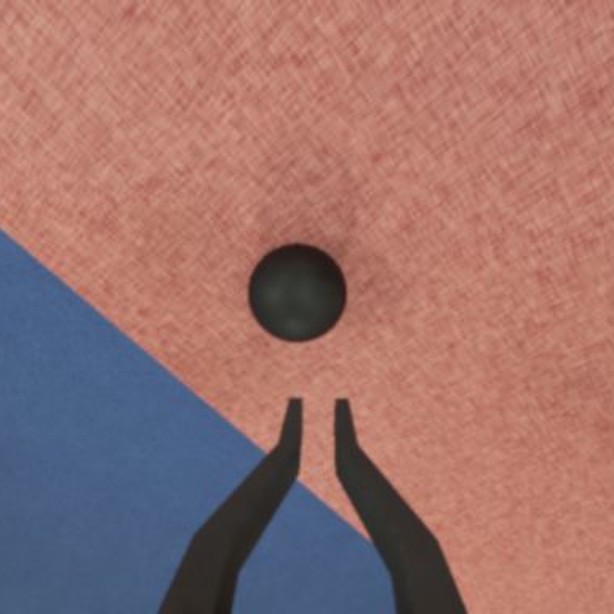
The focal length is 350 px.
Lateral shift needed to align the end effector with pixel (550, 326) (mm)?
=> 181 millimeters to the right
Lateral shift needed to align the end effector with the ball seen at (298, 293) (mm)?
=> 13 millimeters to the left
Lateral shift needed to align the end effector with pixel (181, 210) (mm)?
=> 99 millimeters to the left
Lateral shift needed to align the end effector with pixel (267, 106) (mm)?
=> 33 millimeters to the left
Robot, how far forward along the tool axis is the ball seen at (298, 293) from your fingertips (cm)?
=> around 7.2 centimeters
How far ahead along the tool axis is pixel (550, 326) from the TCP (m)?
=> around 0.127 meters
